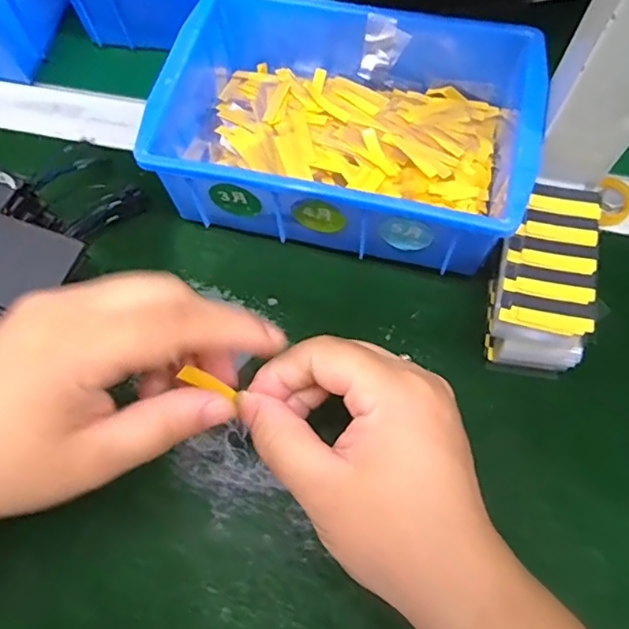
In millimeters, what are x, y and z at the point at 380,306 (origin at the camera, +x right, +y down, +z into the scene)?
(38, -5, 312)

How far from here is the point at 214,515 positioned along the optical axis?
0.270 m

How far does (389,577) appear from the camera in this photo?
0.175 meters

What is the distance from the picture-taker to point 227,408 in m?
0.205

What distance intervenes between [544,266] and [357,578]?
0.590 ft

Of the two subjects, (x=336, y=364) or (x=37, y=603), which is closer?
(x=336, y=364)

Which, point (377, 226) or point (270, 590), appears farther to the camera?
point (377, 226)

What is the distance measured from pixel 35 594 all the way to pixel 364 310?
0.716 ft

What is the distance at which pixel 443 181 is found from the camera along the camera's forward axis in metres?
0.310

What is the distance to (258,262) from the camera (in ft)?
1.058

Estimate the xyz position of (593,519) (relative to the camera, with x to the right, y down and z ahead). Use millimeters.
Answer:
(136, 100, 262)

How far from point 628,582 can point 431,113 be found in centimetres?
27.0

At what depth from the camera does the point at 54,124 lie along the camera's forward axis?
14.54 inches

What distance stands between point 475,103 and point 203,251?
0.192 m

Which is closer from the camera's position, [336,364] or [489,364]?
[336,364]

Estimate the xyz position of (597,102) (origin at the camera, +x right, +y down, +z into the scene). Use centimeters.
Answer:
(12.8, -9.6, 24.7)

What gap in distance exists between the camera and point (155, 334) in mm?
175

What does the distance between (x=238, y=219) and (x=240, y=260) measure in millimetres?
25

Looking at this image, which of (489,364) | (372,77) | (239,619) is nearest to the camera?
(239,619)

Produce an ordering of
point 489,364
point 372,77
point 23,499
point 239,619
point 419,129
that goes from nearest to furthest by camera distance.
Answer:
1. point 23,499
2. point 239,619
3. point 489,364
4. point 419,129
5. point 372,77

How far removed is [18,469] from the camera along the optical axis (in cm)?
17.3

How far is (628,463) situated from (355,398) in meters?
0.176

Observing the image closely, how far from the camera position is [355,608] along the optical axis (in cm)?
25.3
